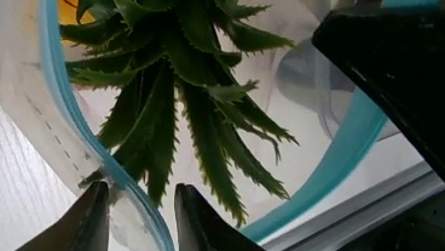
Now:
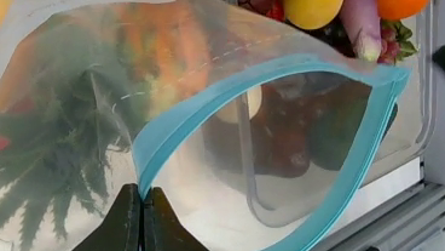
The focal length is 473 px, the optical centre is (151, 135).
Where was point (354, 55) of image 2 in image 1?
out of view
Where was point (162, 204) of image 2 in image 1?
on the gripper
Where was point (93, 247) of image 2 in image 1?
on the gripper
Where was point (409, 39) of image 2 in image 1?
out of view
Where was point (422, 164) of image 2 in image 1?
out of view
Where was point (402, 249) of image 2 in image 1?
out of view
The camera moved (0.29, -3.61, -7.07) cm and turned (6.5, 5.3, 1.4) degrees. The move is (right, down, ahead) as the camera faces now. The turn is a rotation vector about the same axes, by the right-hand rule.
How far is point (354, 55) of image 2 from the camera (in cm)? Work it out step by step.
Match in image 1: out of view, so can't triangulate
Depth ≈ 47.8 cm
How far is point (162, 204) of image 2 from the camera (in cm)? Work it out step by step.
Match in image 1: it moves with the camera, so can't triangulate
Depth ≈ 12.4 cm
